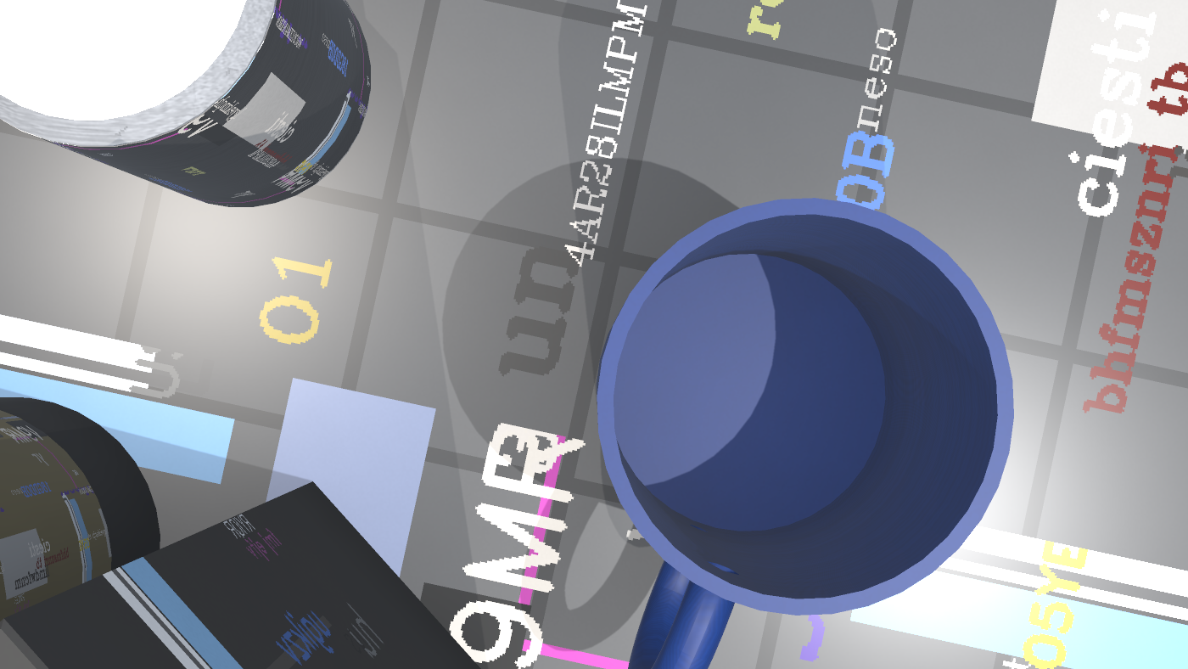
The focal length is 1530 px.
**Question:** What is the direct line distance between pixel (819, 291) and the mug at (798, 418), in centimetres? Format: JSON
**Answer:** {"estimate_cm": 3.3}

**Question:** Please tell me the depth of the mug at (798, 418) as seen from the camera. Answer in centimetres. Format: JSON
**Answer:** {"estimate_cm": 39.0}

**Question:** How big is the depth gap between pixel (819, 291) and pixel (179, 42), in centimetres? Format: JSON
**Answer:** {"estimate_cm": 11.7}

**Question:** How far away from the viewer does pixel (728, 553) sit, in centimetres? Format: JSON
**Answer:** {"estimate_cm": 33.4}

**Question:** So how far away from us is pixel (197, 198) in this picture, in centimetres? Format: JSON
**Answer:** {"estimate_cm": 37.4}

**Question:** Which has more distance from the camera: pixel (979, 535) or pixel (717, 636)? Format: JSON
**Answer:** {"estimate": "pixel (979, 535)"}

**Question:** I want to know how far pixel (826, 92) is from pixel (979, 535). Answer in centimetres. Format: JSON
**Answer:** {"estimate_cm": 12.0}

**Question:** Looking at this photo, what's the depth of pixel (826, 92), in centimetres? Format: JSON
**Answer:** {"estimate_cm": 39.5}

